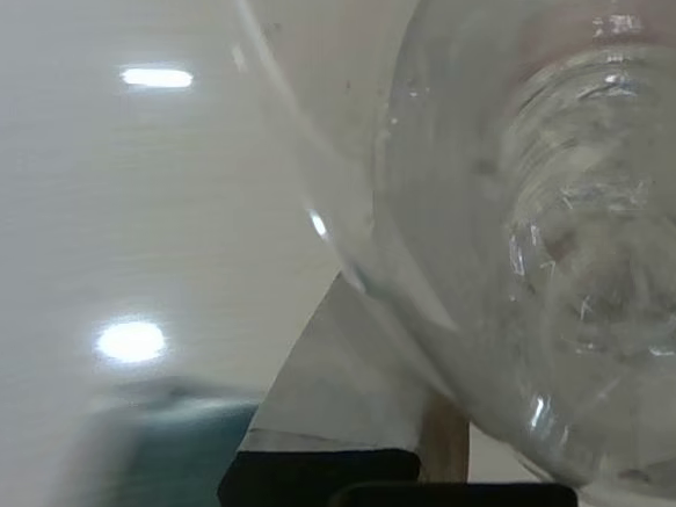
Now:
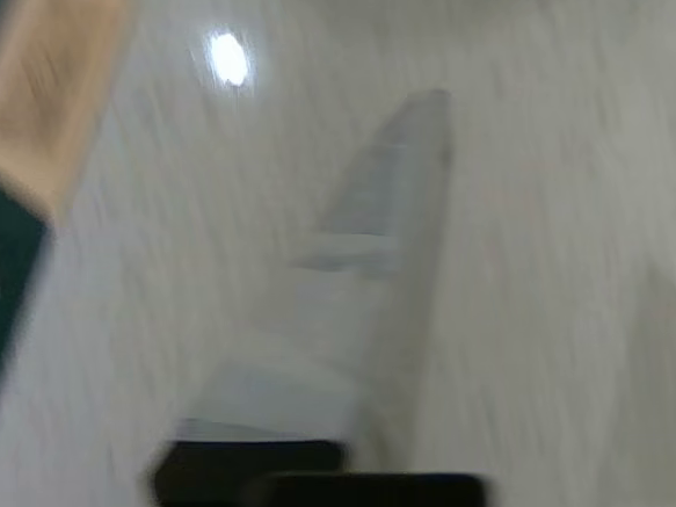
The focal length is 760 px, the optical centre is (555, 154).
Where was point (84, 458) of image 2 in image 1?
out of view
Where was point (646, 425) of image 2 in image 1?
out of view
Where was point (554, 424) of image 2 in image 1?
out of view
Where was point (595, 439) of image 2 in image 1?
out of view
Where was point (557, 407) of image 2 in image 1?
out of view
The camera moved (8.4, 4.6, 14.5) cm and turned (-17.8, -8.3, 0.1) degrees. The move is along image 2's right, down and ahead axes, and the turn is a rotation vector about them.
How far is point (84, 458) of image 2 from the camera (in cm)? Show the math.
Same point in image 1: out of view, so can't triangulate
Depth by eye ≈ 17.8 cm
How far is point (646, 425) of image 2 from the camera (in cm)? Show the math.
Same point in image 1: out of view, so can't triangulate
Depth by eye ≈ 17.2 cm
